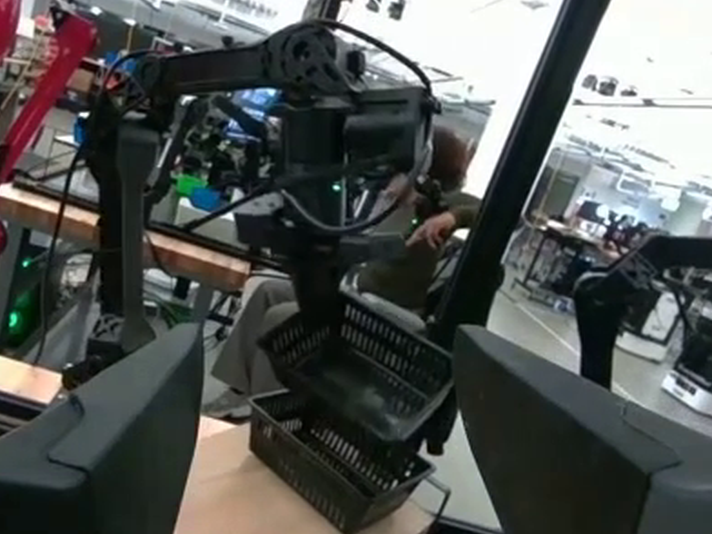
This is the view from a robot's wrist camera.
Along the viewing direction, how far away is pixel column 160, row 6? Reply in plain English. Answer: The distance from the camera to pixel column 160, row 6 comes out to 4.52 metres.
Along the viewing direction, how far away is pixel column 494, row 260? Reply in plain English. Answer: The distance from the camera to pixel column 494, row 260 comes out to 0.65 metres.
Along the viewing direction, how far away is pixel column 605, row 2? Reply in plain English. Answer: The distance from the camera to pixel column 605, row 2 comes out to 0.59 metres.
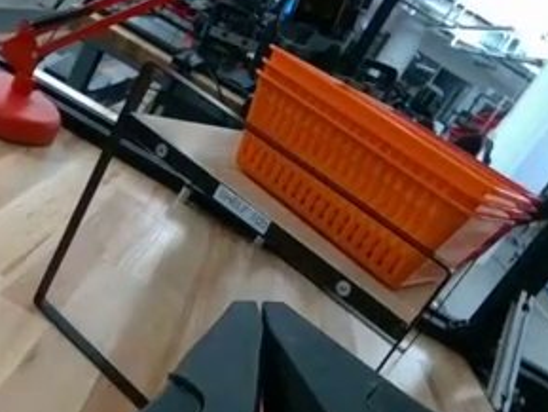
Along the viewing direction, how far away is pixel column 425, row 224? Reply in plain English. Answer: The distance from the camera to pixel column 425, row 224 comes out to 0.32 metres.
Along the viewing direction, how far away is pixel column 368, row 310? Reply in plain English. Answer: The distance from the camera to pixel column 368, row 310 comes out to 0.31 metres.
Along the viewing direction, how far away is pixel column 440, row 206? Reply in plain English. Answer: The distance from the camera to pixel column 440, row 206 comes out to 0.32 metres.
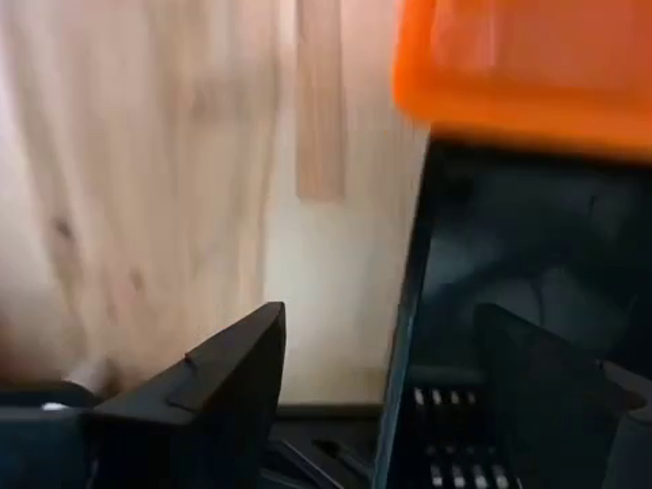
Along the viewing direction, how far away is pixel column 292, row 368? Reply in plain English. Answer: The distance from the camera to pixel column 292, row 368 comes out to 0.18 metres.
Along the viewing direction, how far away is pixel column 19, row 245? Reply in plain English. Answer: The distance from the camera to pixel column 19, row 245 comes out to 0.16 metres.
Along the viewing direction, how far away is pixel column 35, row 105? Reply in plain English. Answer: The distance from the camera to pixel column 35, row 105 comes out to 0.14 metres.
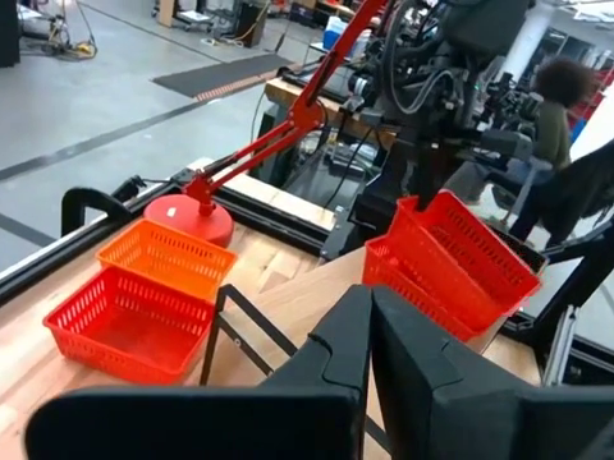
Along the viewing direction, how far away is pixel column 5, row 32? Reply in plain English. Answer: The distance from the camera to pixel column 5, row 32 comes out to 3.09 metres.
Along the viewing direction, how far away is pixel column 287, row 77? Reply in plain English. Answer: The distance from the camera to pixel column 287, row 77 comes out to 1.86 metres.
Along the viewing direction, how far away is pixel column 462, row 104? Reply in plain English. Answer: The distance from the camera to pixel column 462, row 104 comes out to 0.41 metres.
